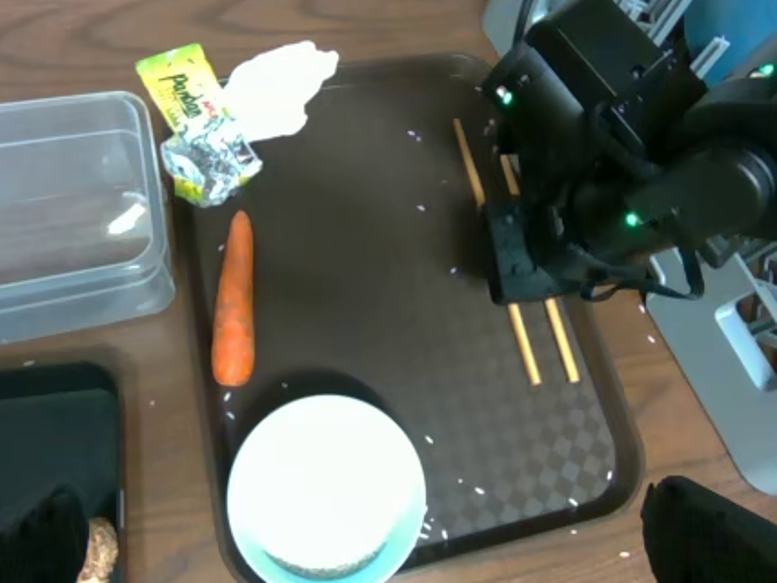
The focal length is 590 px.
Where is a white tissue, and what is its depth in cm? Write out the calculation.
Position in the image: (275, 81)
Opposite edges: (233, 115), (337, 63)
Span in pixels = √((337 - 233)² + (115 - 63)²) = 116 px
Actual span ≈ 10.2 cm
Depth = focal length × actual span / span in pixels = 590 × 10.2 / 116 = 51.9 cm
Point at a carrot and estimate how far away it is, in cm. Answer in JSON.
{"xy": [235, 348], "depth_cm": 40.4}
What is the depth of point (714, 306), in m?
0.417
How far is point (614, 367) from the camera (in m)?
0.454
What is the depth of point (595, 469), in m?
0.425
